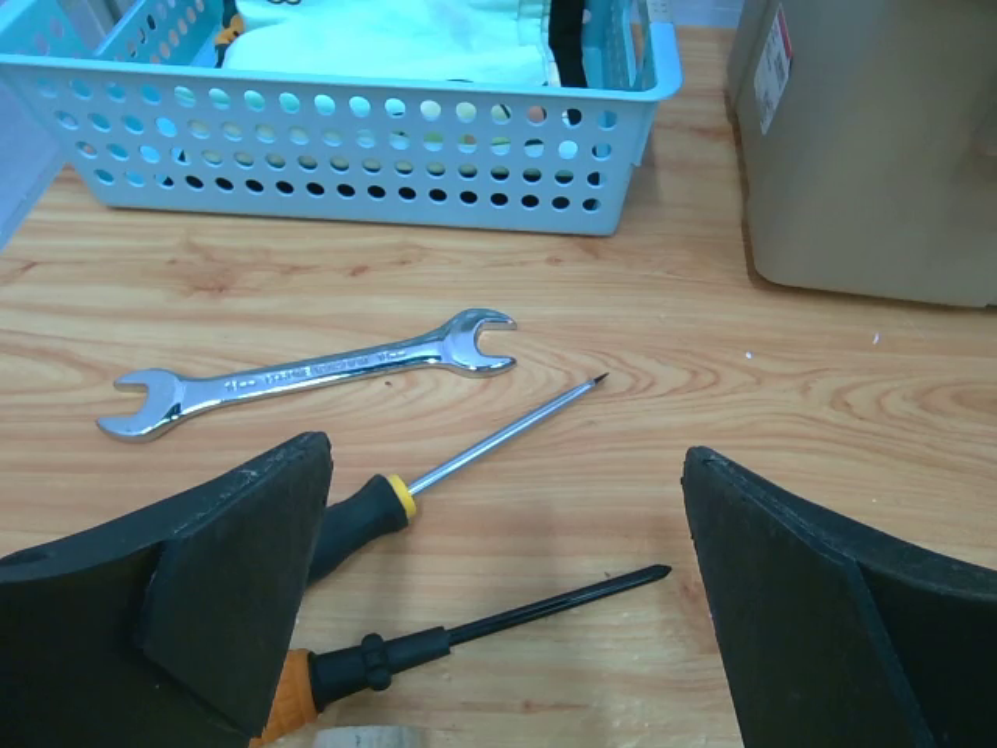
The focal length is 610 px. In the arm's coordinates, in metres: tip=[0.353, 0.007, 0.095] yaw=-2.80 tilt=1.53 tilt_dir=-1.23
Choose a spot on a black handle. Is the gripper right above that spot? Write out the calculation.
Black handle: pixel (371, 513)
Going straight down, the gripper lands at: (501, 570)
Gap right in the picture: about -0.045 m
Gap up in the picture: about 0.014 m
Picture right, in the arm's axes = (cos(yaw), sin(yaw)) = (cos(-2.80), sin(-2.80)) = (-0.942, -0.335)
Picture up, in the arm's axes = (-sin(yaw), cos(yaw)) = (0.335, -0.942)
Move = gap right * picture right + gap up * picture up = -0.045 * (-0.942, -0.335) + 0.014 * (0.335, -0.942) = (0.047, 0.002) m
Goal = tip + move = (0.353, 0.007) + (0.047, 0.002) = (0.400, 0.009) m
Length of the move = sqrt(0.047^2 + 0.002^2) = 0.047 m
Lined up (within 0.02 m)? 0.047 >= 0.02, so no
